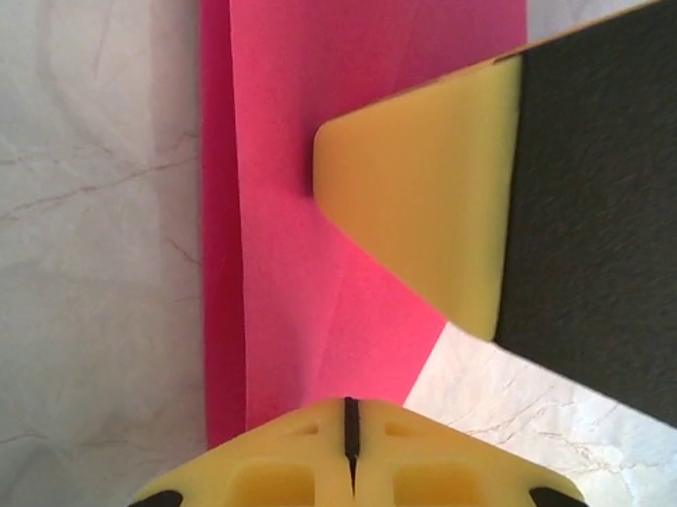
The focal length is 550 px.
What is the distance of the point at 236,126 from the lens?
0.090 meters

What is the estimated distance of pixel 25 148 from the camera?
0.237ft

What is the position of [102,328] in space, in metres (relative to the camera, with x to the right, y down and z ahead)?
(-0.035, 0.011, 0.083)

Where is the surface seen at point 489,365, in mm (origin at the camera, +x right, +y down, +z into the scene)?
(43, 31, 155)

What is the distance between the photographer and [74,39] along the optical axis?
0.242 ft

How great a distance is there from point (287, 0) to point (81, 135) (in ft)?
0.137

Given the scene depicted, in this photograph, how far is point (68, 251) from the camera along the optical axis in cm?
7.8

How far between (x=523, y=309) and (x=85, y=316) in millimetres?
61

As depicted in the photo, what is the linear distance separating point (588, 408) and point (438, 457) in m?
0.159

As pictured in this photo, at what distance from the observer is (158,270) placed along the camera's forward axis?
0.087m

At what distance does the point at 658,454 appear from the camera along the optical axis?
10.57 inches

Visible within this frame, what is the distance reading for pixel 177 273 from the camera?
0.293 ft

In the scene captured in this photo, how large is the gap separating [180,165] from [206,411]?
0.139 ft

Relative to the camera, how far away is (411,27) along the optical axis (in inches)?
4.48

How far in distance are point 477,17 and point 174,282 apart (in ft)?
0.307

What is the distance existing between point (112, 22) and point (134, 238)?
3.1cm

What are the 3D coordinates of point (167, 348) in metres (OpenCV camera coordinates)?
(-0.028, 0.015, 0.090)

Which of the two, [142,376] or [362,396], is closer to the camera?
[142,376]

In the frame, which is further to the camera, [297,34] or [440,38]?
[440,38]

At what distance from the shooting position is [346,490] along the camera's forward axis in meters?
0.064

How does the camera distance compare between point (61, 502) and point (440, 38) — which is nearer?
point (61, 502)
